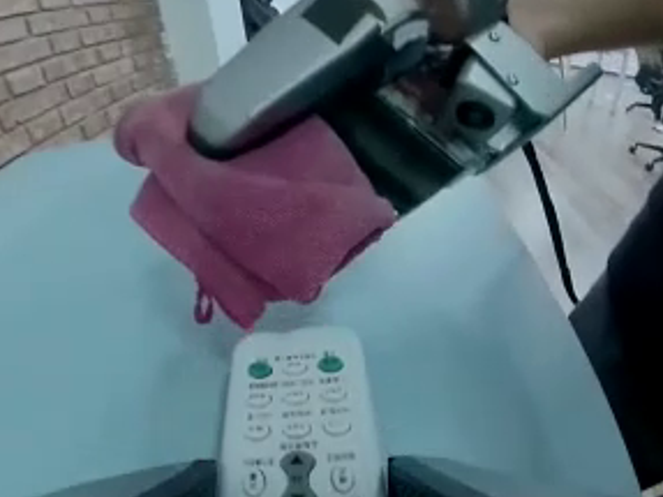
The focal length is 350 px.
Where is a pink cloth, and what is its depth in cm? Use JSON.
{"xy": [269, 225], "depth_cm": 10.7}
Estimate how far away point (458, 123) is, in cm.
14.1
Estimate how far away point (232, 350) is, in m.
0.17
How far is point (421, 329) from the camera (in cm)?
15.7
